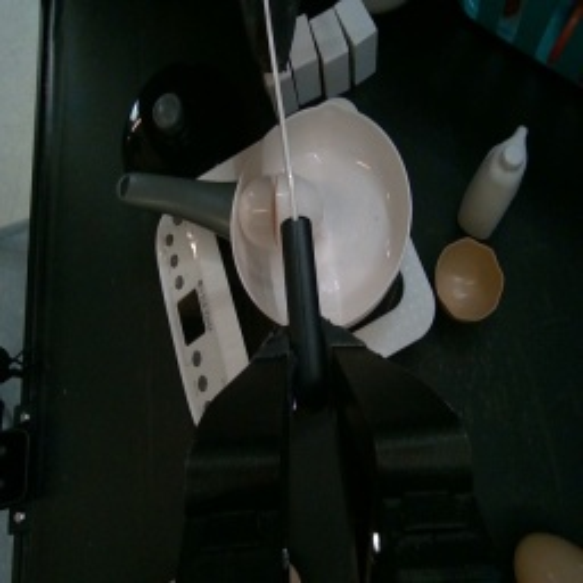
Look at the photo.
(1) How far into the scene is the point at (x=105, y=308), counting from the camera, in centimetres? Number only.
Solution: 30.6
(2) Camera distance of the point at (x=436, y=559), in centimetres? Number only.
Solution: 6.6
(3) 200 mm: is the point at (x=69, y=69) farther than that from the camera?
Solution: Yep
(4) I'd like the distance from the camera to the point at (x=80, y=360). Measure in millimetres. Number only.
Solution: 298
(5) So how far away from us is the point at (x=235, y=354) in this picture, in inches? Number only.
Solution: 9.6
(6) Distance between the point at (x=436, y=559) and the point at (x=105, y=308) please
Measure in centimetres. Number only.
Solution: 30.6
